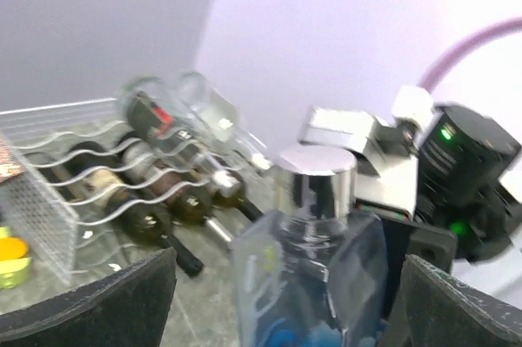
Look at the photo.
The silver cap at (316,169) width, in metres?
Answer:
About 0.032m, judging by the image.
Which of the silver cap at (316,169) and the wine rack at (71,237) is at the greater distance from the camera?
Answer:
The wine rack is deeper.
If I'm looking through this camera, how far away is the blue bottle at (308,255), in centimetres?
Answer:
The depth is 15.6cm.
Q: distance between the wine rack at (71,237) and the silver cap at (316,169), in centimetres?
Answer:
I'd say 42.6cm.
